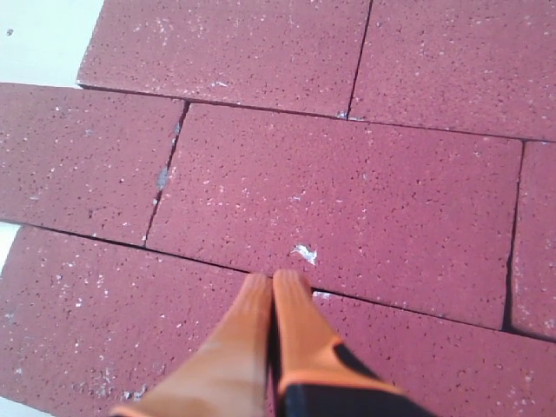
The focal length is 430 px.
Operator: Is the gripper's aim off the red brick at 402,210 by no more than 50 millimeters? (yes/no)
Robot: No.
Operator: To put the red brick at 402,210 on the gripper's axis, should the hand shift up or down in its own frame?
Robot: Down.
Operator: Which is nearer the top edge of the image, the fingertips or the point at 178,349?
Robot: The fingertips.
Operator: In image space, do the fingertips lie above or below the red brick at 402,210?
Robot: Below.
